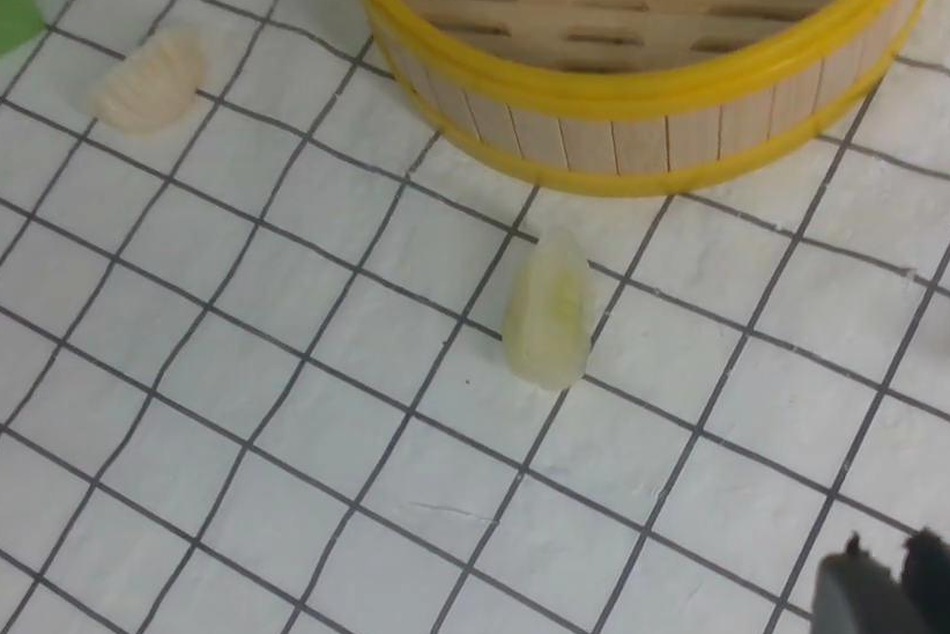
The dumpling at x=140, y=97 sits 43.7 cm from the camera.
